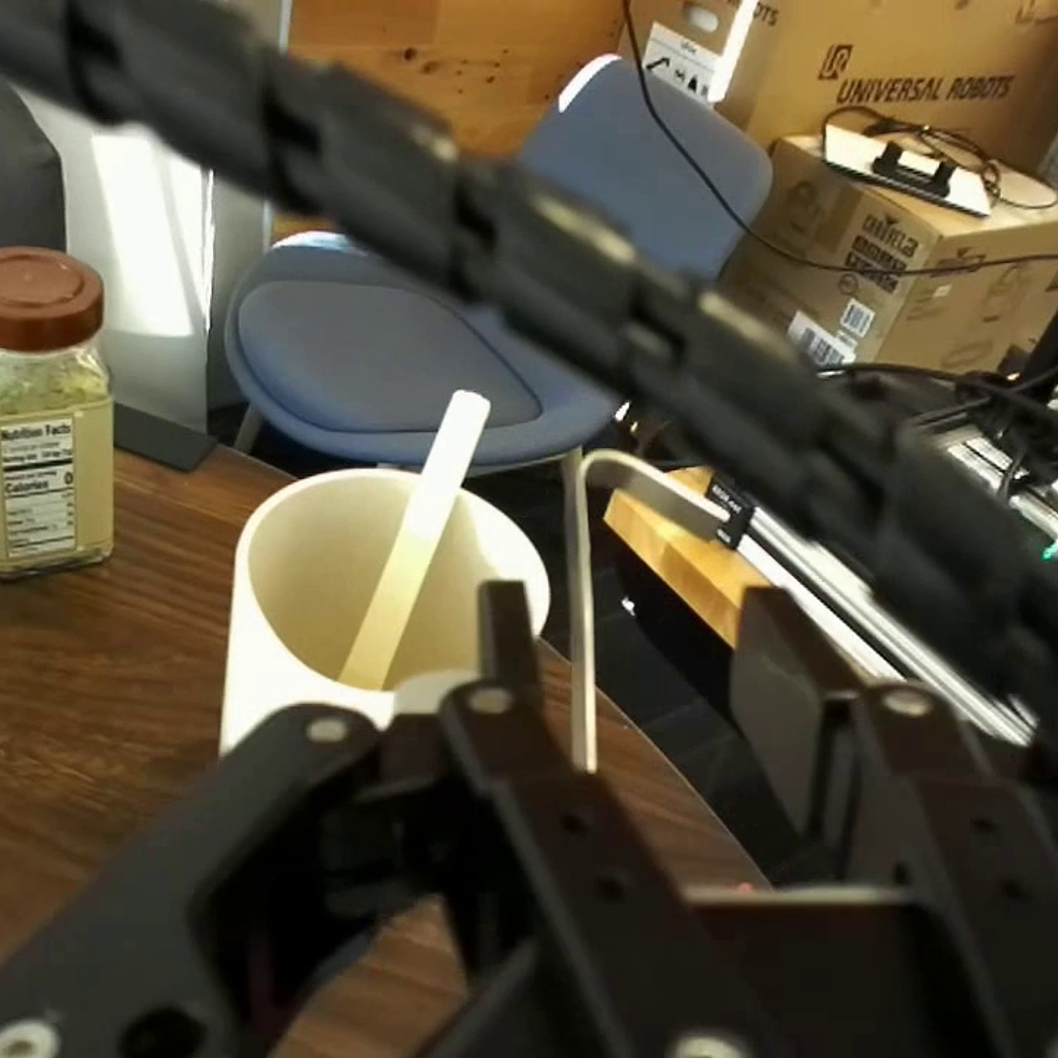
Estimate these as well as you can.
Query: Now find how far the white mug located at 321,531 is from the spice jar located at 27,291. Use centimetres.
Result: Straight line: 12.3 cm.
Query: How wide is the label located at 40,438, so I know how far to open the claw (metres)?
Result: Looks like 0.022 m.
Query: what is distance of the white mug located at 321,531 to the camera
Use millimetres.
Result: Its depth is about 298 mm.
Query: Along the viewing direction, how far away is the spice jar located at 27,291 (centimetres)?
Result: Somewhere near 33.0 cm.
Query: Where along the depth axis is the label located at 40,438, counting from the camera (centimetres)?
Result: 34.8 cm.
